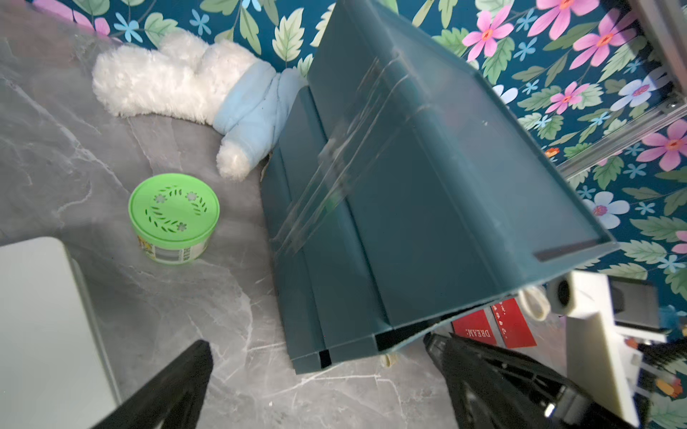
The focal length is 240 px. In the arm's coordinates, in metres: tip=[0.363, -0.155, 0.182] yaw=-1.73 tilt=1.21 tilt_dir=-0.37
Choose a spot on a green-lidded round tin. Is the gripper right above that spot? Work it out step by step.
Green-lidded round tin: at (173, 201)
Where the gripper would land: (238, 391)
Error right in the picture ≈ -0.098 m
Error up in the picture ≈ 0.122 m
Picture right, in the arm's axes = (cos(yaw), sin(yaw)) = (cos(-1.73), sin(-1.73)) = (-0.159, -0.987)
Picture up, in the arm's axes = (-sin(yaw), cos(yaw)) = (0.987, -0.159)
Move = error right × picture right + error up × picture up = -0.098 × (-0.159, -0.987) + 0.122 × (0.987, -0.159) = (0.136, 0.077) m
New position = tip + move = (0.363, -0.155) + (0.136, 0.077) = (0.499, -0.078) m
Distance to move = √(0.136² + 0.077²) = 0.156 m
Lined up (within 0.02 m)? 0.156 ≥ 0.02, so no
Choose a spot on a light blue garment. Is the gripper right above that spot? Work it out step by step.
Light blue garment: at (251, 117)
Where the gripper would land: (238, 391)
Error right in the picture ≈ -0.061 m (measured parallel to the ground, though from here the point appears right of the landing spot)
Error up in the picture ≈ 0.240 m
Picture right, in the arm's axes = (cos(yaw), sin(yaw)) = (cos(-1.73), sin(-1.73)) = (-0.159, -0.987)
Picture up, in the arm's axes = (-sin(yaw), cos(yaw)) = (0.987, -0.159)
Move = error right × picture right + error up × picture up = -0.061 × (-0.159, -0.987) + 0.240 × (0.987, -0.159) = (0.247, 0.022) m
New position = tip + move = (0.363, -0.155) + (0.247, 0.022) = (0.610, -0.133) m
Distance to move = √(0.247² + 0.022²) = 0.248 m
Lined up (within 0.02 m)? 0.248 ≥ 0.02, so no
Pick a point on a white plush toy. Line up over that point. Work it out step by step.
White plush toy: at (194, 81)
Where the gripper would land: (238, 391)
Error right in the picture ≈ -0.131 m
Error up in the picture ≈ 0.270 m
Picture right, in the arm's axes = (cos(yaw), sin(yaw)) = (cos(-1.73), sin(-1.73)) = (-0.159, -0.987)
Picture up, in the arm's axes = (-sin(yaw), cos(yaw)) = (0.987, -0.159)
Move = error right × picture right + error up × picture up = -0.131 × (-0.159, -0.987) + 0.270 × (0.987, -0.159) = (0.287, 0.086) m
New position = tip + move = (0.363, -0.155) + (0.287, 0.086) = (0.650, -0.069) m
Distance to move = √(0.287² + 0.086²) = 0.300 m
Lined up before moving (within 0.02 m)? 0.300 ≥ 0.02, so no
